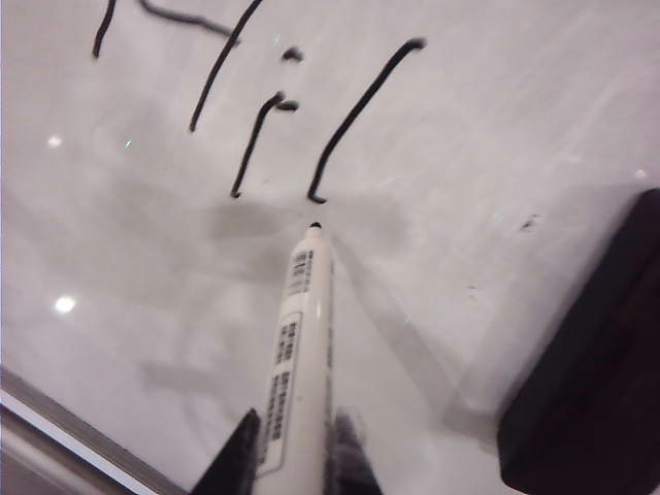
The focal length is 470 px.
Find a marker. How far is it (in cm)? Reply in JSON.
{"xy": [296, 418], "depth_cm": 8.8}
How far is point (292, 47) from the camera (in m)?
0.166
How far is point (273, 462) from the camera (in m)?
0.081
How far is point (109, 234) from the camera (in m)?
0.224
